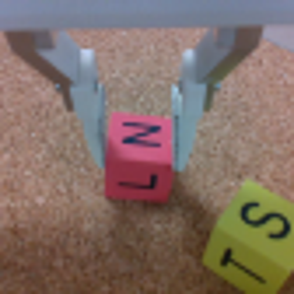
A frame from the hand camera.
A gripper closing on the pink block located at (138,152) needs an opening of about 3 centimeters.
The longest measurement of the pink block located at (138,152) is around 4 centimeters.
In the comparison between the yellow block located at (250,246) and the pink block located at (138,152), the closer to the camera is the yellow block.
